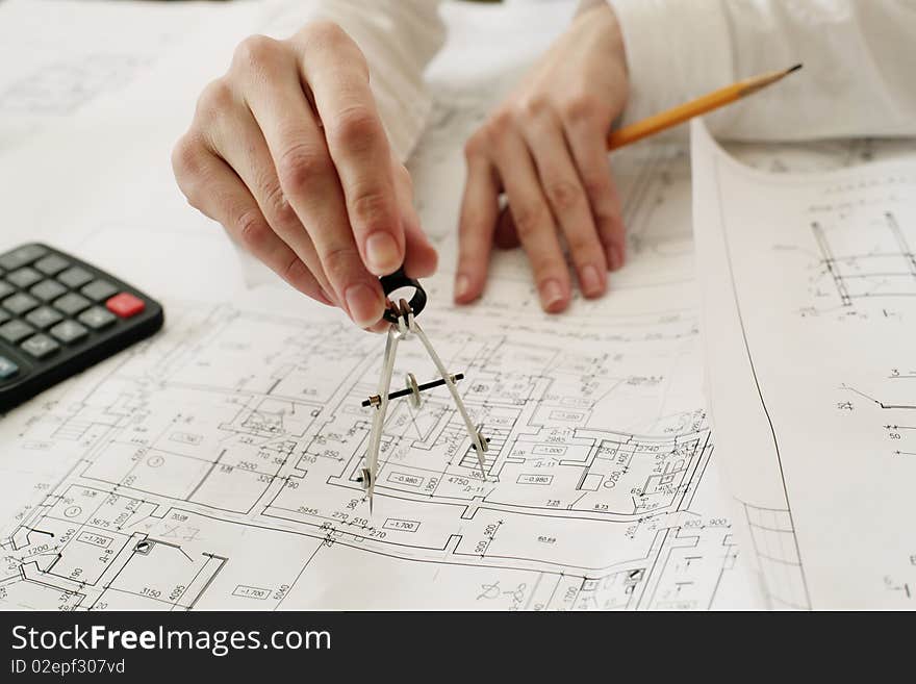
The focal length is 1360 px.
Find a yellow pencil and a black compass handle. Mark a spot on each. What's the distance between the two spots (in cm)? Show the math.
Yellow pencil: pixel (693, 108), depth ≈ 64.4 cm
Black compass handle: pixel (400, 283), depth ≈ 49.7 cm
Gap across the image ≈ 16.0 cm
Depth gap = 64.4 − 49.7 = 14.7 cm
Straight-line distance = √(gap across the image² + depth gap²) = √(16.0² + 14.7²) = 21.7 cm
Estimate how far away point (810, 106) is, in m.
0.678
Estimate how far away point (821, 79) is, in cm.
67.0
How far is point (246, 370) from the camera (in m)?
0.588
